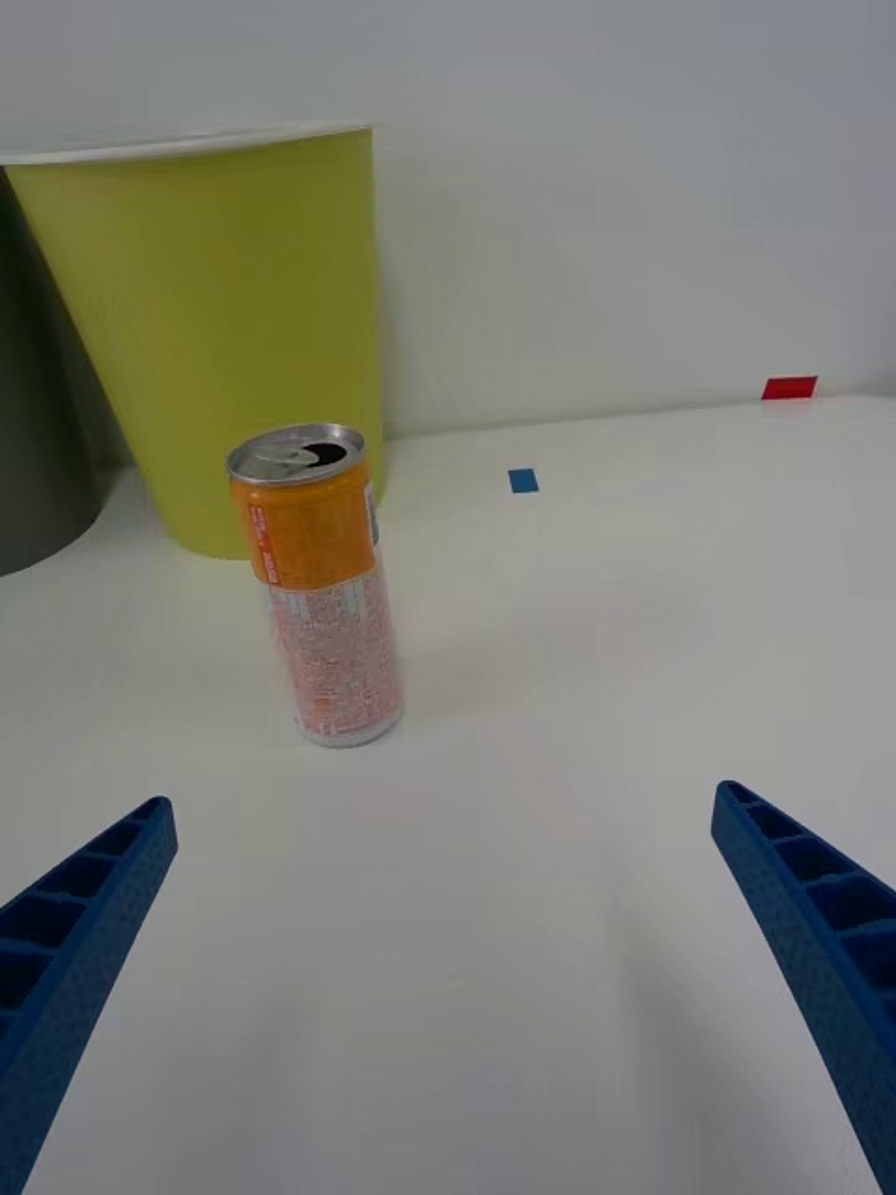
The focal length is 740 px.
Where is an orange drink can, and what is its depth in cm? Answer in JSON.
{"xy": [308, 520], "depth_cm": 25.7}
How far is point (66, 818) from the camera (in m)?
0.305
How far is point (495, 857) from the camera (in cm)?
27.4
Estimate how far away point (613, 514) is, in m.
0.484
